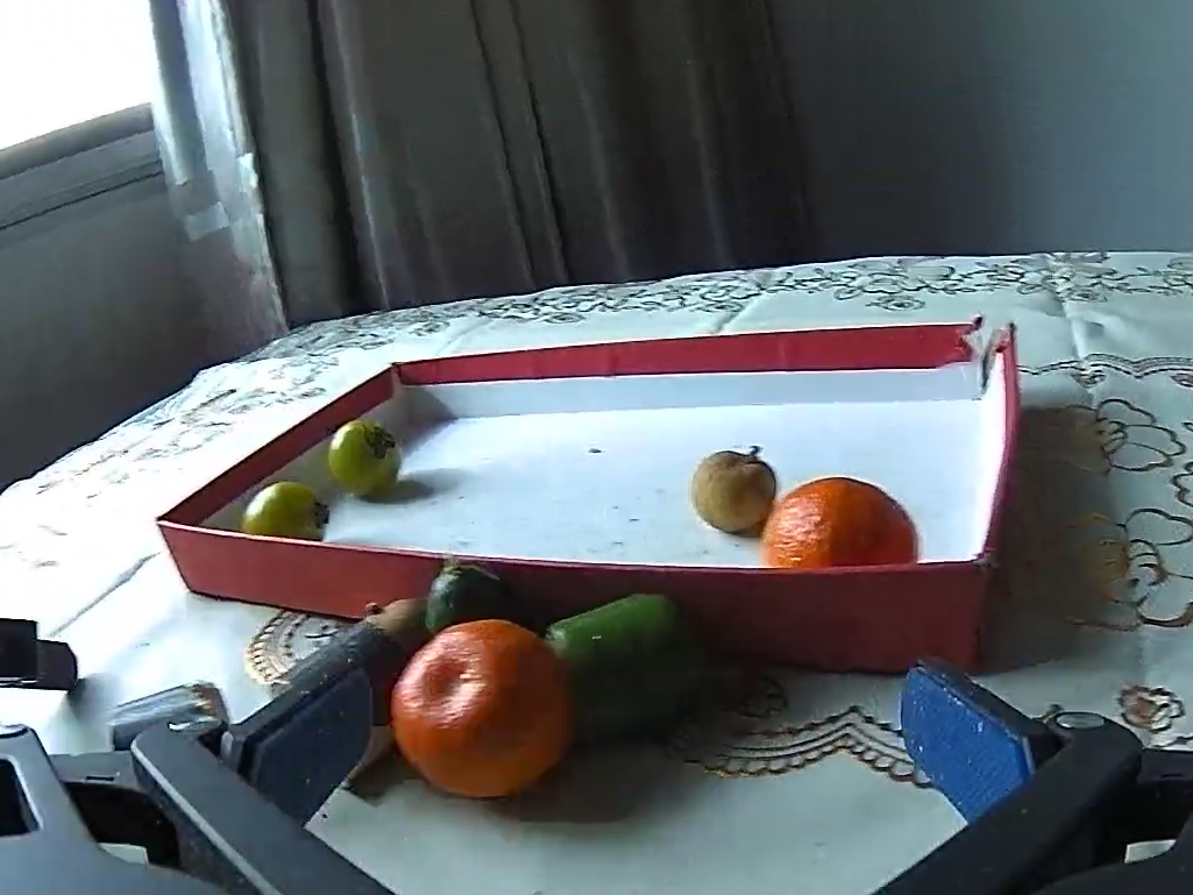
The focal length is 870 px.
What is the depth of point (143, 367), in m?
0.892
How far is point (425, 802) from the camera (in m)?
0.205
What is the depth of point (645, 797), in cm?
19.7
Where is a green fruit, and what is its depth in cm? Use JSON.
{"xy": [364, 455], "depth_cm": 37.2}
